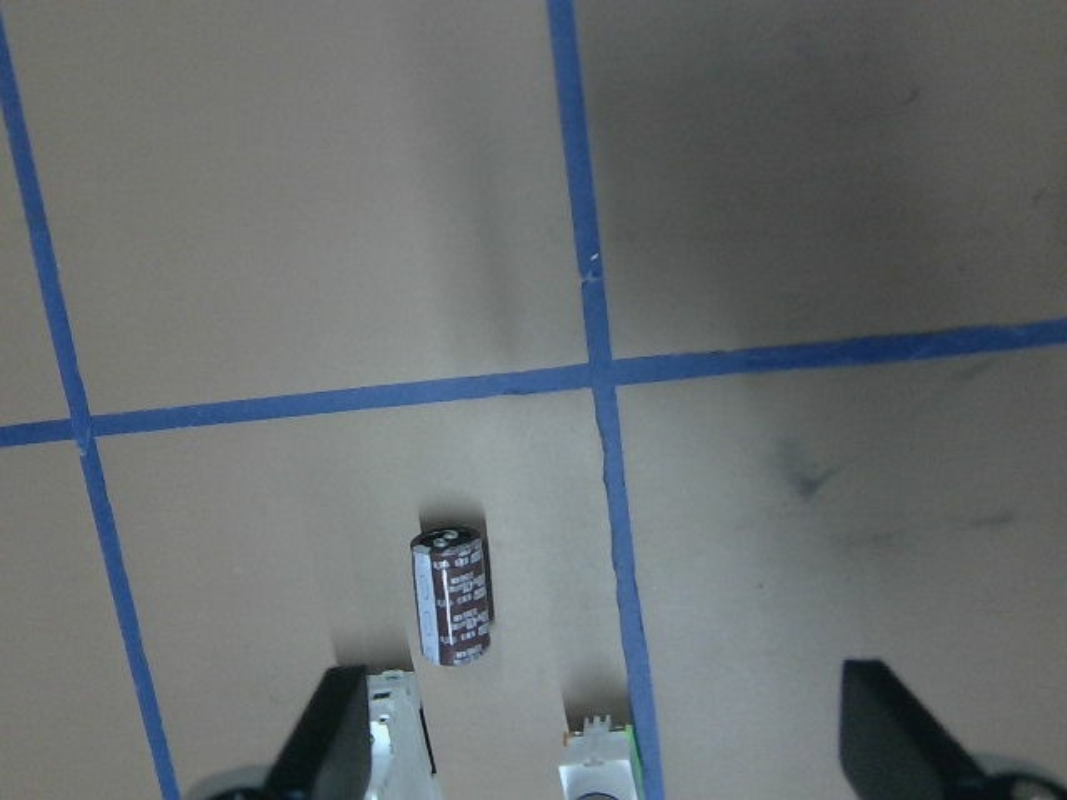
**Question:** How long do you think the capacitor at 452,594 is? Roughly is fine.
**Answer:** 6 cm

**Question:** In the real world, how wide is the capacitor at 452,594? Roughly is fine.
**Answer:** 3 cm

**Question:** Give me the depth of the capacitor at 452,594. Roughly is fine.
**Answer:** 31 cm

